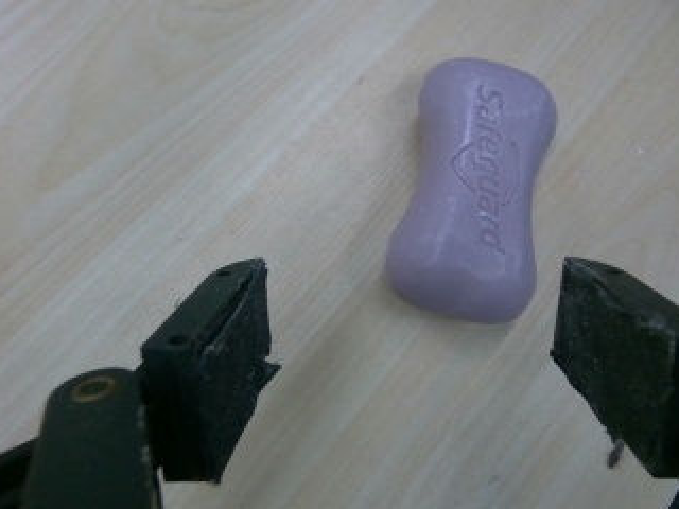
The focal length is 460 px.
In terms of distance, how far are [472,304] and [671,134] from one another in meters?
0.137

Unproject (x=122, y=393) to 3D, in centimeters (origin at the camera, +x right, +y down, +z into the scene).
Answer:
(-3.1, 2.0, 6.8)

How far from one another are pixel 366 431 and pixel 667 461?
4.07 inches

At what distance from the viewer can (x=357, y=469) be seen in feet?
0.505

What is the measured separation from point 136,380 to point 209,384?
0.41 inches

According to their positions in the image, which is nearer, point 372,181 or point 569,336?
point 569,336

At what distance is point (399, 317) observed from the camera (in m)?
0.166

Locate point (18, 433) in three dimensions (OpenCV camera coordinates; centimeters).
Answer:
(-9.9, 5.6, 15.0)

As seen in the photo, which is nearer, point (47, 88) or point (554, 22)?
point (47, 88)

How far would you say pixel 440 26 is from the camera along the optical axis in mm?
193

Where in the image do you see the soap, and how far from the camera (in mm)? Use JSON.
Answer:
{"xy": [472, 191], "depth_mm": 144}

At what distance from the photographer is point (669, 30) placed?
0.207m

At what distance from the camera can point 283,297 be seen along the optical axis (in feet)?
0.539

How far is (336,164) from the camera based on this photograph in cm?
17.6

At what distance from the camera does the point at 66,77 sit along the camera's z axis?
0.572 feet

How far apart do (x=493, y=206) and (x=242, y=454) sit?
115 millimetres

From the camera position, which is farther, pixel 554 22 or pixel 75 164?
pixel 554 22

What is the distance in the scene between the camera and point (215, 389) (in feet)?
0.239
